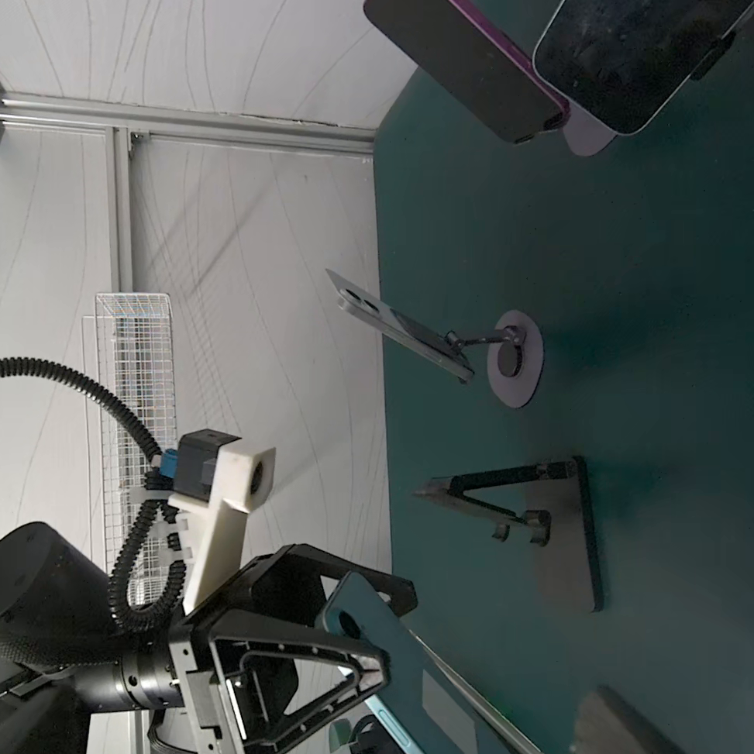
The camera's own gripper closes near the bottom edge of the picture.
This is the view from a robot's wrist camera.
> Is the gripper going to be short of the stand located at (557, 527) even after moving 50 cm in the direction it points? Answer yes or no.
no
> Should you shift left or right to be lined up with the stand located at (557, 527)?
right
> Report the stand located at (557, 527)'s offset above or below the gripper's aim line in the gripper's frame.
down: 18.8 cm
